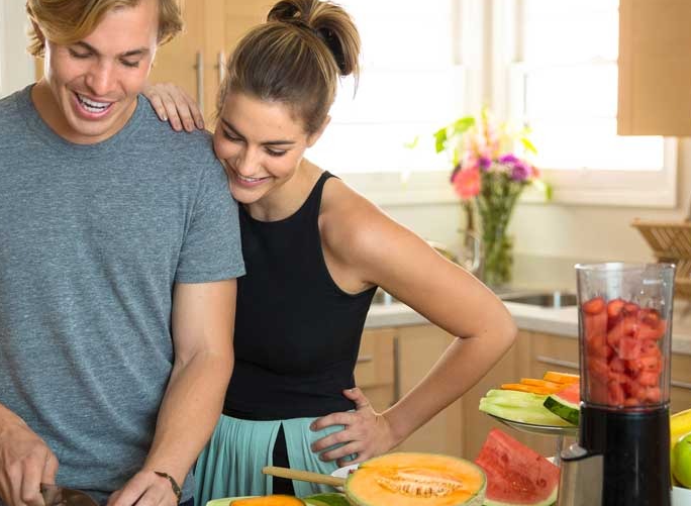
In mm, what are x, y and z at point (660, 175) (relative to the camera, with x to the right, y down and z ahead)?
(1119, -276, 4373)

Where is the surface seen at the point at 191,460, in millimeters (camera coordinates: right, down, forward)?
(-230, 309, 1809)

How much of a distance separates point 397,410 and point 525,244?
2877 mm

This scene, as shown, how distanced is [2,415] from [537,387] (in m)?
0.79

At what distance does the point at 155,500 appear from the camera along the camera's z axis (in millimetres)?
1631

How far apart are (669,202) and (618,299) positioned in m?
2.97

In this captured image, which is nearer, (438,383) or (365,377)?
(438,383)

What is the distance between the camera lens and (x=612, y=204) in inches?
179

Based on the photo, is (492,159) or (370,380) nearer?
(370,380)

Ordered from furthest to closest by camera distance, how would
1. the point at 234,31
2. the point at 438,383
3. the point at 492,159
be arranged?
the point at 492,159 > the point at 234,31 > the point at 438,383

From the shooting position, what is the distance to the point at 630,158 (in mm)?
4588

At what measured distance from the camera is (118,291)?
1843mm

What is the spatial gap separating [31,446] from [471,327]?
2.60 feet

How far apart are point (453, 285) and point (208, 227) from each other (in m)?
0.43

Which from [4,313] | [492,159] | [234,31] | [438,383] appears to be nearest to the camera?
[4,313]

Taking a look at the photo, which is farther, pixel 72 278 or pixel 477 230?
pixel 477 230

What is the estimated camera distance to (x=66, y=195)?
1.83 m

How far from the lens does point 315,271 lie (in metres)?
2.03

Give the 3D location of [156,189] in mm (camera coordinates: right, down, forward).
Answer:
(-294, -99, 1885)

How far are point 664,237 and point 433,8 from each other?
1.53 m

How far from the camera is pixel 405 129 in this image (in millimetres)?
4988

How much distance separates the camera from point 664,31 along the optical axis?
12.4 feet

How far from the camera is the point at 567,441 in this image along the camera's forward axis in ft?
8.28
